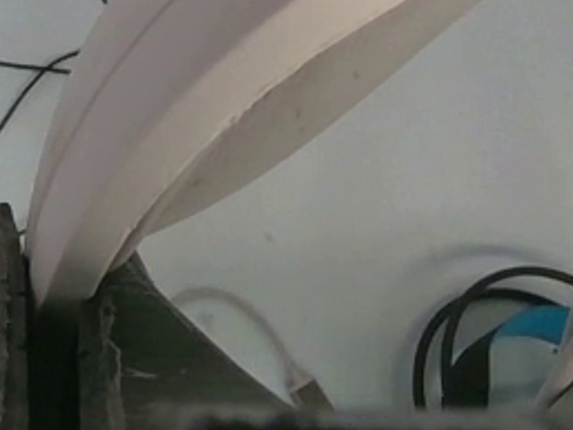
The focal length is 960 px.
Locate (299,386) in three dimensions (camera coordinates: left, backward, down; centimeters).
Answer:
(-0.4, -60.1, 10.1)

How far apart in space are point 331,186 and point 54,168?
55.5 cm

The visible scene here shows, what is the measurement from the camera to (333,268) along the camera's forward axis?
637 mm

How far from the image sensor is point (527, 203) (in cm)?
71.4

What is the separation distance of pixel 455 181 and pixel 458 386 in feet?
0.506

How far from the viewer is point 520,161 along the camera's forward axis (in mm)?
724

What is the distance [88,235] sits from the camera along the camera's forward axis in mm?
98

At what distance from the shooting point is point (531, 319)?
63.6cm

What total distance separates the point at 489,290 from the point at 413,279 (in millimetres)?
51

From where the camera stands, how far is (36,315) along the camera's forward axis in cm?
10.4

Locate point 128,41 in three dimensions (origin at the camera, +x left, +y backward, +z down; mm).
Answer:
(17, -100, -19)

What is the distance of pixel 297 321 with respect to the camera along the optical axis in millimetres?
616

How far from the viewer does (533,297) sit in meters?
0.681

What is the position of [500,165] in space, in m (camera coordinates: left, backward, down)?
(-0.144, -0.717, -0.037)

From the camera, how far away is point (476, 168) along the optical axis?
70.8 centimetres
